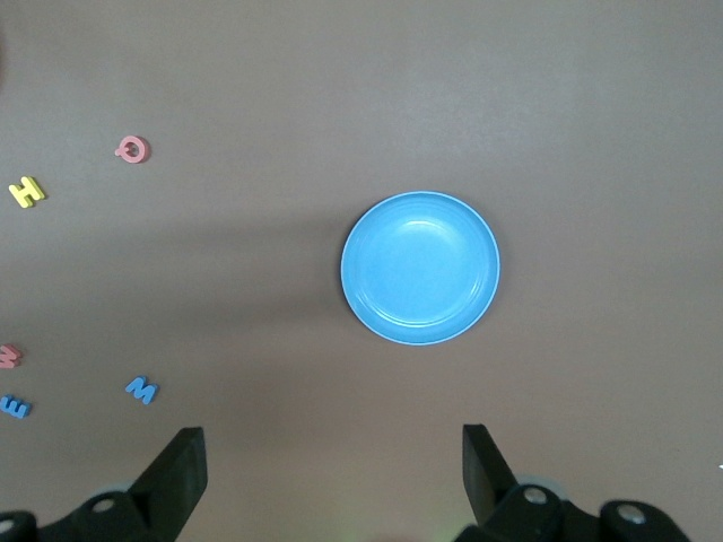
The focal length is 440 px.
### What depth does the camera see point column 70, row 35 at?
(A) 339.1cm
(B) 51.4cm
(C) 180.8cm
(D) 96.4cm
(B) 51.4cm

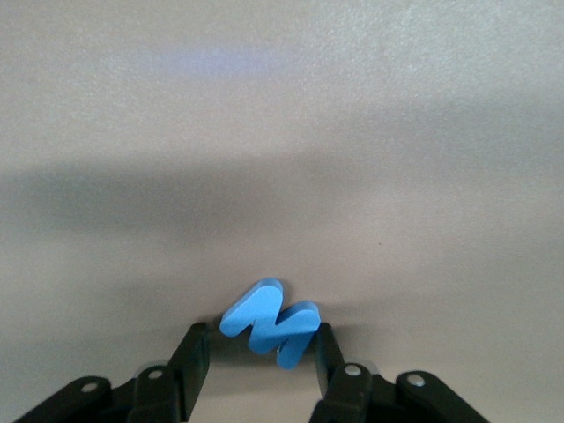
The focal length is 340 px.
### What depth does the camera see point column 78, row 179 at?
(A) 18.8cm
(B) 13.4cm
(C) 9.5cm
(B) 13.4cm

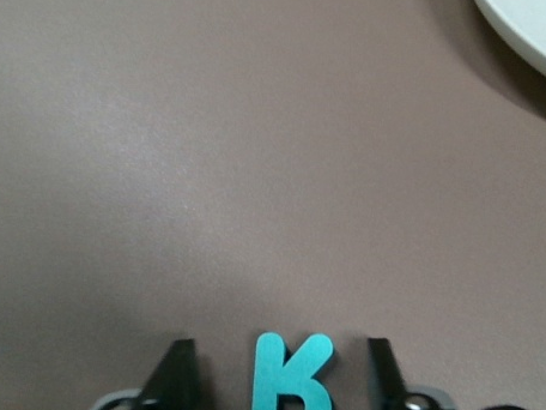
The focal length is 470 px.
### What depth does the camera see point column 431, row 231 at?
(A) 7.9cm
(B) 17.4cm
(B) 17.4cm

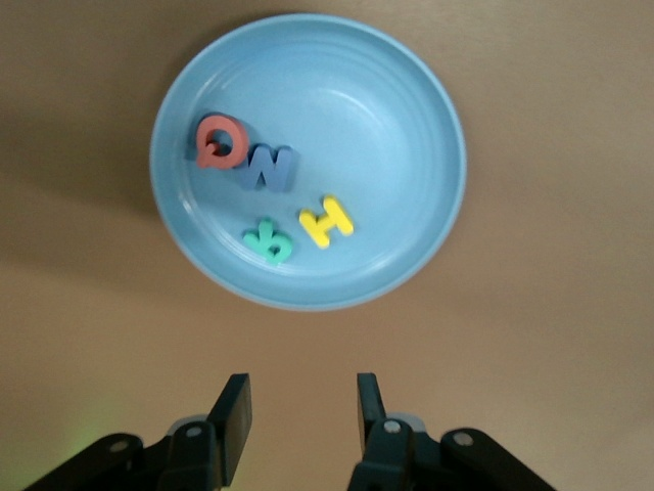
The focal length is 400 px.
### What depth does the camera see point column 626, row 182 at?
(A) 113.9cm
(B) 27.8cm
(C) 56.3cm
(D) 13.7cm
(B) 27.8cm

